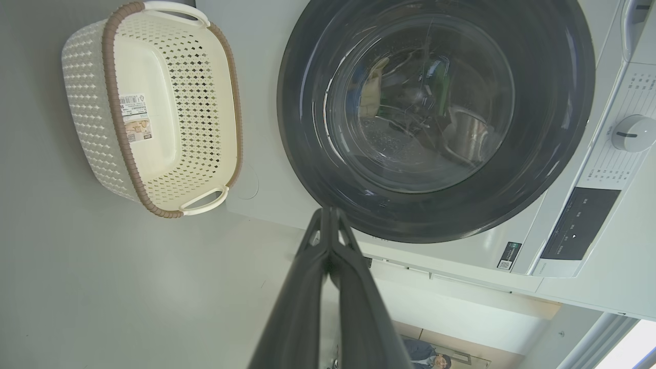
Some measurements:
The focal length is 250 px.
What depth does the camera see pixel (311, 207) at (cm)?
54.3 centimeters.
